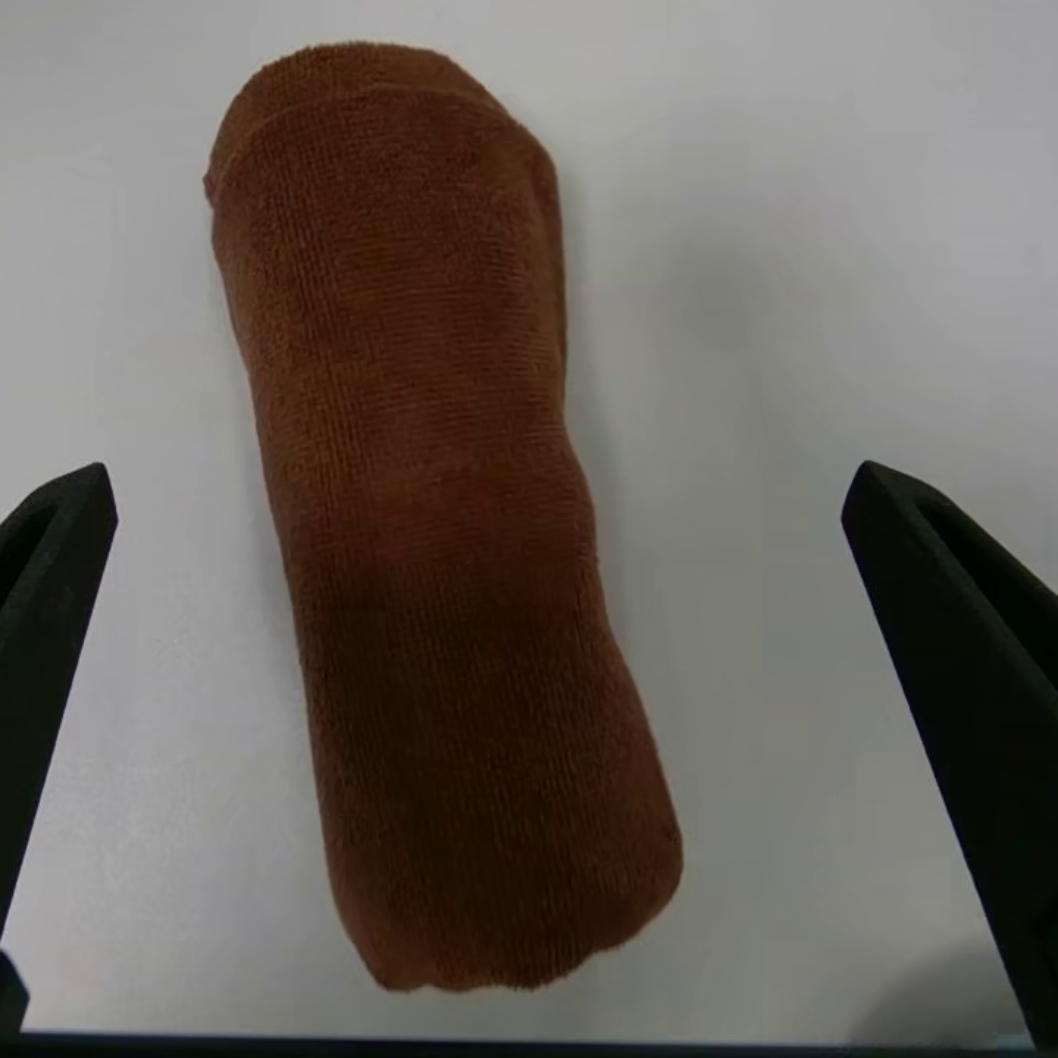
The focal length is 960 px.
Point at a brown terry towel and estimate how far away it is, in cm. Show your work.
Pixel: (500, 832)
Opposite edges: (281, 543), (586, 487)
Size in the image = sqrt((586 - 281)^2 + (543 - 487)^2) = 310 px
True size ≈ 5.4 cm
Depth = focal length * true size / size in the image = 960 * 5.4 / 310 = 16.7 cm
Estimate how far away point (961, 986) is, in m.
0.204
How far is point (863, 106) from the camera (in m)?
0.235
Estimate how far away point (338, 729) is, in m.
0.160
